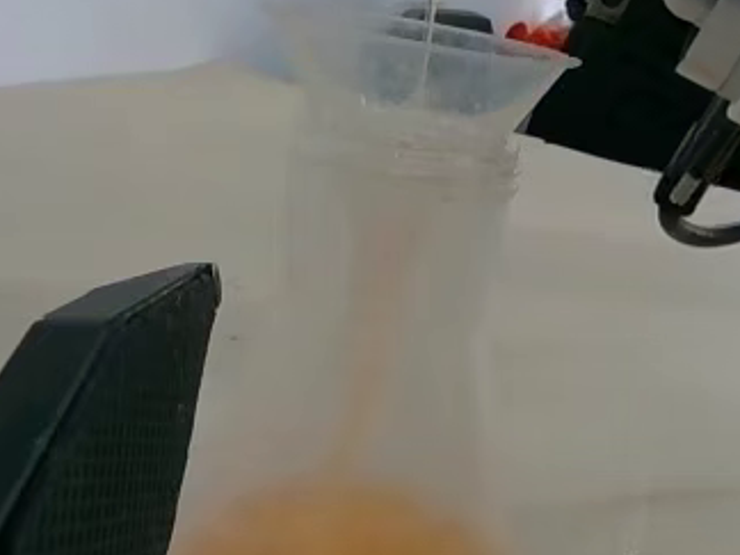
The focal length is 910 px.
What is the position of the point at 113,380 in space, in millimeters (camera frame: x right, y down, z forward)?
(-20, 8, 73)

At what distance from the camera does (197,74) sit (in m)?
0.871

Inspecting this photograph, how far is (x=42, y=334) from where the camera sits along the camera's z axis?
0.077 metres

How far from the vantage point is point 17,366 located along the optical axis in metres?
0.073

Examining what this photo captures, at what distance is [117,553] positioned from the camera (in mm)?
74

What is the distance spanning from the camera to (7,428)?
0.066 meters

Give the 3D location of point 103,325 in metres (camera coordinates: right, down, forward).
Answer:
(-0.022, 0.004, 0.076)

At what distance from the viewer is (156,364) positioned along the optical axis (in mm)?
83

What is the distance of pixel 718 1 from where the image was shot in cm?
17.7

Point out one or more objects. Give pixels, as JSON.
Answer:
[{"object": "clear funnel", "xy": [425, 58]}]

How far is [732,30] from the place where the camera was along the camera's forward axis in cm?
17.7
